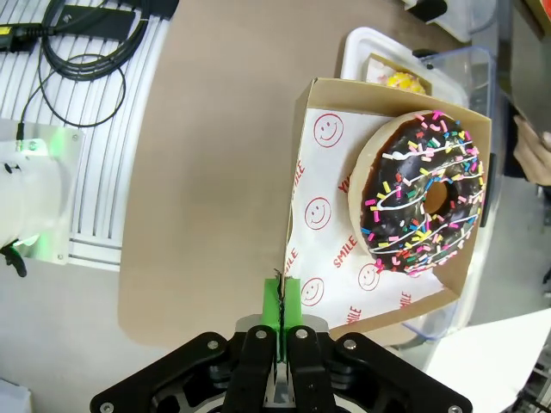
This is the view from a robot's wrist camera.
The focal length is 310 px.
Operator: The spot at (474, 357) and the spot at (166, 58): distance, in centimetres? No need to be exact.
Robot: 109 cm
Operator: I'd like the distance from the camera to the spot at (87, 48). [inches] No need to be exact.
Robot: 17 in
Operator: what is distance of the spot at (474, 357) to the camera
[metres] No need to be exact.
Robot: 0.76 m
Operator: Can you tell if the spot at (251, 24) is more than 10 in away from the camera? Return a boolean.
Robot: true
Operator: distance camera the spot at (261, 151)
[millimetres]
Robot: 420 mm
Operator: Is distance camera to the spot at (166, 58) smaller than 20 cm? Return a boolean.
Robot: false
